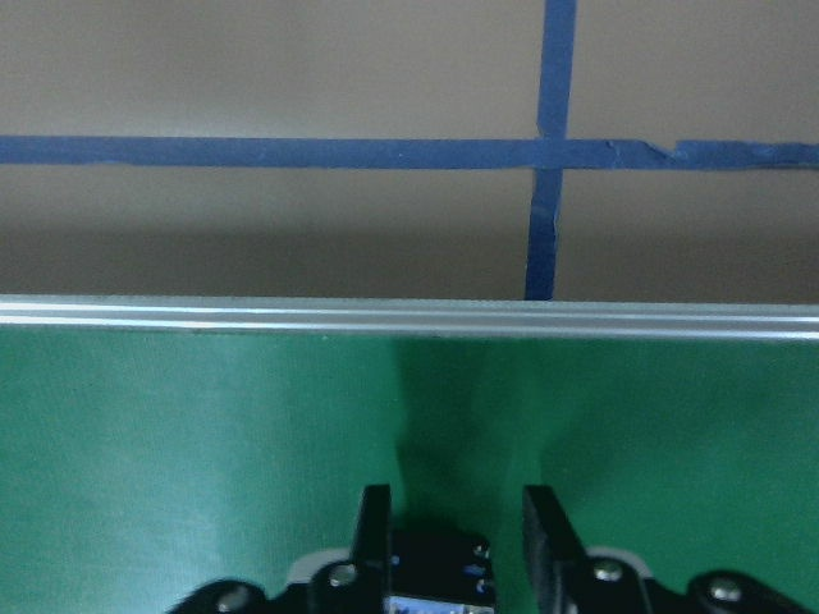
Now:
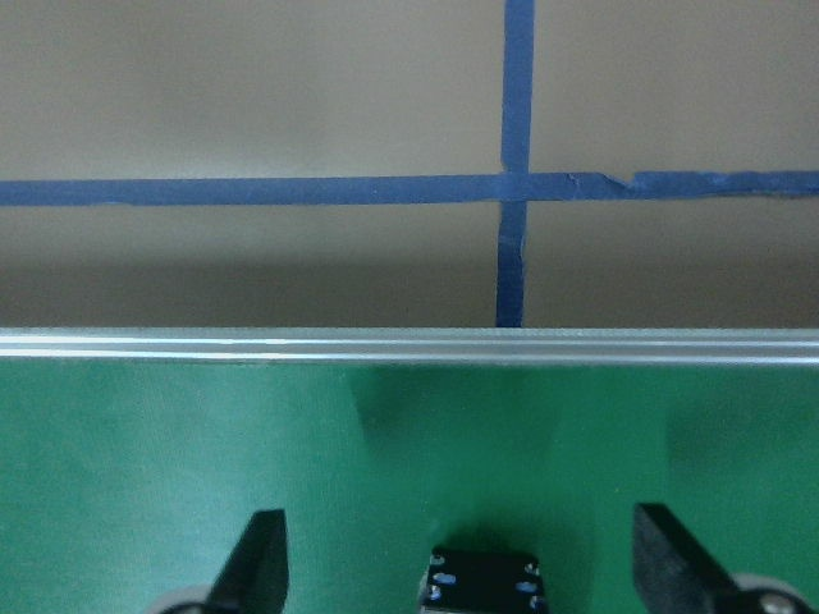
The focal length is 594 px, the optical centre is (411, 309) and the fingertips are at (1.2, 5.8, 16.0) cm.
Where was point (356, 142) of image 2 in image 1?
[382, 101]
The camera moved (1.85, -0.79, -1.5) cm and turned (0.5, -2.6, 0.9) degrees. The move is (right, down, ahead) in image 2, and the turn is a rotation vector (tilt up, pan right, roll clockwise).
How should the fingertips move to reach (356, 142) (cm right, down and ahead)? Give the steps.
Match in image 1: (382, 101)
Lens distortion: small
With the camera's turn undone = (382, 101) rotated by (-0.5, 2.6, -0.9) degrees = (406, 107)
Shift in x = 406 − 356 = 50 px
Pixels from centre = 406 − 411 = -5 px
Depth = (focal length × move right − pixels from centre × move ahead) ÷ shift = (594 × 1.85 − (-5) × (-1.5)) ÷ 50 = (1098.9 − 7.5) ÷ 50 = 1091.4 ÷ 50 = 21.8 cm
Right of the camera = (x − centre x) × depth ÷ focal length = (356 − 411) × 21.8 ÷ 594 = -2.0 cm
Down from the camera = (y − centre y) × depth ÷ focal length = (142 − 309) × 21.8 ÷ 594 = -6.1 cm
Offset = (right, down, depth) − fingertips = (-2.0, -6.1, 21.8) − (1.2, 5.8, 16.0) = (-3.2, -11.9, 5.8) cm
Between the fingers? no
